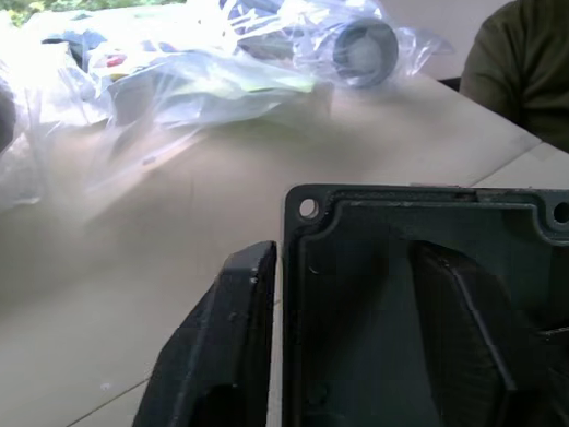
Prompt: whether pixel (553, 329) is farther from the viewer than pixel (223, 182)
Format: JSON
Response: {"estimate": false}

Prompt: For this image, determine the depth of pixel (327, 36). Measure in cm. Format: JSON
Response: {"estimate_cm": 45.5}

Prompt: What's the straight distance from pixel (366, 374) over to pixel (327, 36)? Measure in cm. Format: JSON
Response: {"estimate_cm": 42.1}

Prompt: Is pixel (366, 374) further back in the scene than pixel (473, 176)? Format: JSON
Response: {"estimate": false}

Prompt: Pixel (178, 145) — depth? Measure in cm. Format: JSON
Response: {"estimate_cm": 40.9}

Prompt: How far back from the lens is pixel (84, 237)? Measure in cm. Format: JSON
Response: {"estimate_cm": 31.3}

